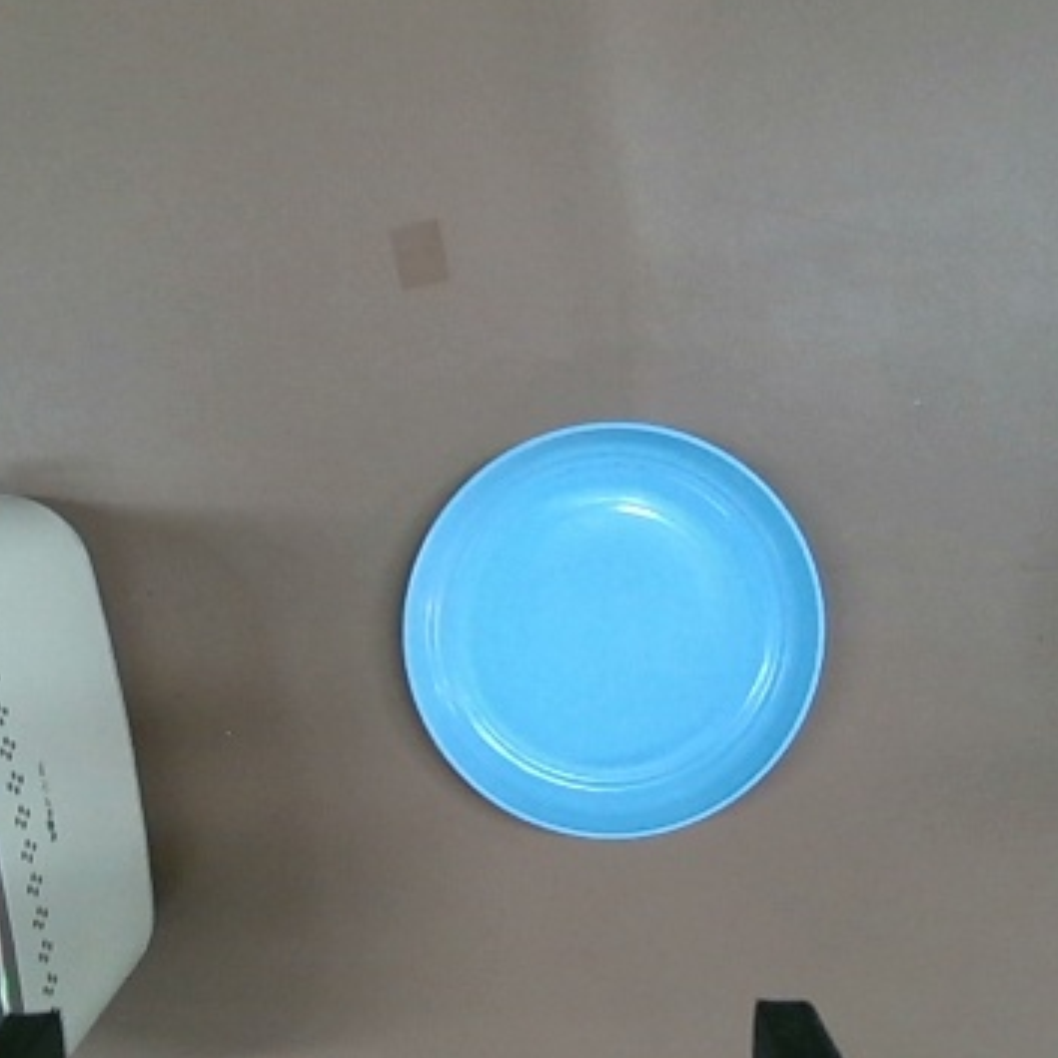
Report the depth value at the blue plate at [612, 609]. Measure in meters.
Roughly 0.564 m.
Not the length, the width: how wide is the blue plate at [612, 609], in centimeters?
Roughly 19.9 cm.
